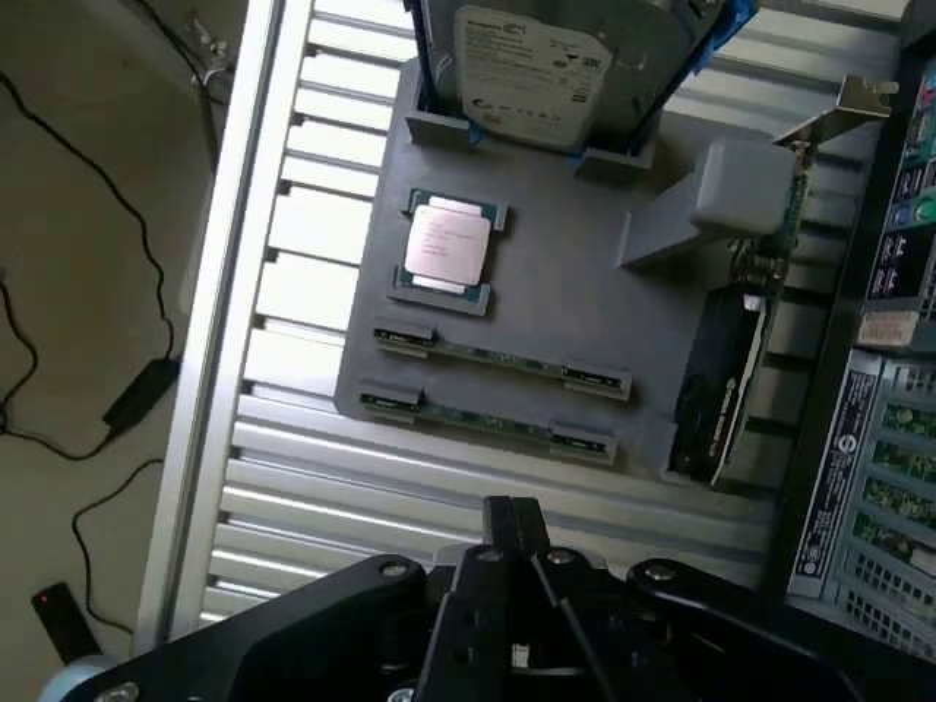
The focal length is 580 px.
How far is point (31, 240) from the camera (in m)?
1.214
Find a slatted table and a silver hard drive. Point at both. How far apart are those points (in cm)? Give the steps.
Slatted table: pixel (315, 505), depth ≈ 34.8 cm
Silver hard drive: pixel (534, 66), depth ≈ 23.2 cm
Offset across the image ≈ 23.9 cm
Depth offset = 34.8 - 23.2 = 11.6 cm
Distance = sqrt(offset across the image^2 + depth offset^2) = sqrt(23.9^2 + 11.6^2) = 26.6 cm
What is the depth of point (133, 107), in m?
1.180
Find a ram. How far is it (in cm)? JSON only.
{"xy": [489, 419], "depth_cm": 32.4}
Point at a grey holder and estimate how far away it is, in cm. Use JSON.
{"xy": [587, 291], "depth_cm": 32.8}
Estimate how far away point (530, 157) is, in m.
0.325
